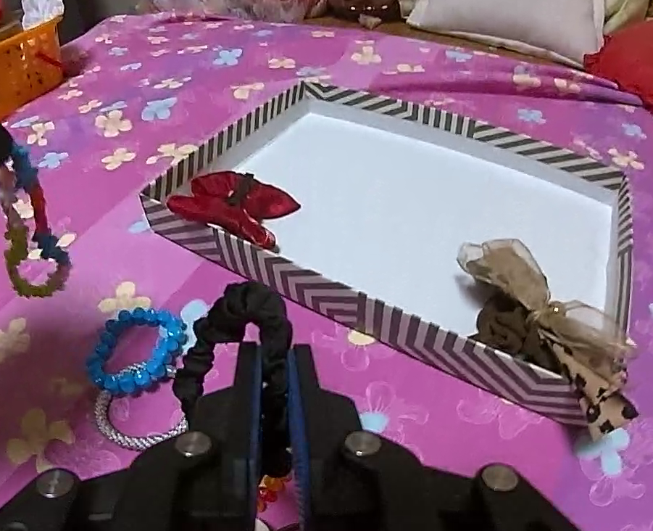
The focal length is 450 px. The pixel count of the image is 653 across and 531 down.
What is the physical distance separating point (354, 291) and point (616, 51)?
73.8cm

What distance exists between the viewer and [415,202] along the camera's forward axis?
13.29 inches

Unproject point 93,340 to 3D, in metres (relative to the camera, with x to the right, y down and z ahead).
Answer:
(-0.145, 0.049, 0.249)

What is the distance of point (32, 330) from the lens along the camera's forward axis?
9.90 inches

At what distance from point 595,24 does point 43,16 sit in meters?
1.009

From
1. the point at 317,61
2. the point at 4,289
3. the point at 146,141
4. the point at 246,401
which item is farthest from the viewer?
the point at 317,61

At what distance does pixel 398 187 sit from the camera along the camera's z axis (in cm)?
35.1

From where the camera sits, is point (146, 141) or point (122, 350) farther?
point (146, 141)

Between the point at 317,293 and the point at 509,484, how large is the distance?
18.5 cm

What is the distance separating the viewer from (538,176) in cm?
35.5

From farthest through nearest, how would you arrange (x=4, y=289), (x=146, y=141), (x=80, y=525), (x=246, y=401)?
(x=146, y=141) → (x=4, y=289) → (x=246, y=401) → (x=80, y=525)

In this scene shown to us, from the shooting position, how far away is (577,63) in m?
0.678

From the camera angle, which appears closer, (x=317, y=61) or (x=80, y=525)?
(x=80, y=525)

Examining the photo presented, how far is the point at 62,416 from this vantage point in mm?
210

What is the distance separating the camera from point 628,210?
0.896ft

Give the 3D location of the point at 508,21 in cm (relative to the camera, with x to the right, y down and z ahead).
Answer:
(37.0, -46.0, 71.6)

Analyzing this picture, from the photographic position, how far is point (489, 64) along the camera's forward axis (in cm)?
54.2

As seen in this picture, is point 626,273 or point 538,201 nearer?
point 626,273

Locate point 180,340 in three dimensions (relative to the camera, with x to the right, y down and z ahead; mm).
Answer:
(-84, 44, 245)

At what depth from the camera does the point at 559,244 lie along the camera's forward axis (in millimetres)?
302

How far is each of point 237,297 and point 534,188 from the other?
12.13 inches

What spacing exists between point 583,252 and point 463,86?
10.85 inches

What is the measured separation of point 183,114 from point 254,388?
0.434m
